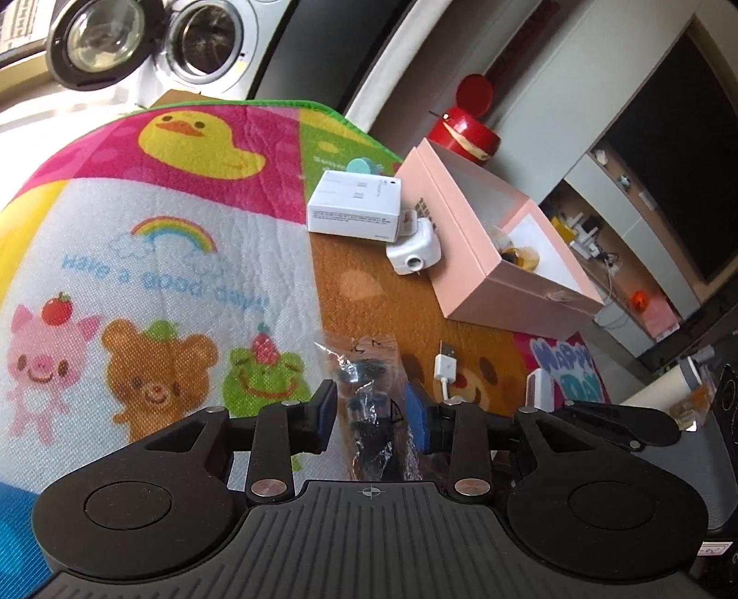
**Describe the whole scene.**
A dark gripper reaches over a colourful mat printed with cartoon animals. A pink box, a small white carton, a white cable connector and a clear plastic packet lie on the mat. A front-loading washing machine, a red container and some cabinets are in the background.

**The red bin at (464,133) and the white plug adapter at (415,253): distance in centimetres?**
106.8

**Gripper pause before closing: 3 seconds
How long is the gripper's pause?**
3 seconds

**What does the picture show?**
It shows a robot gripper above a cartoon-patterned mat with a few small items and a pink box on it, inside a room.

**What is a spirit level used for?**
A spirit level is used to check whether a surface is perfectly horizontal or vertical.

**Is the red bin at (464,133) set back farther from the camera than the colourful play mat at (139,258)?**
yes

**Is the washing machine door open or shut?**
The washing machine door is open.

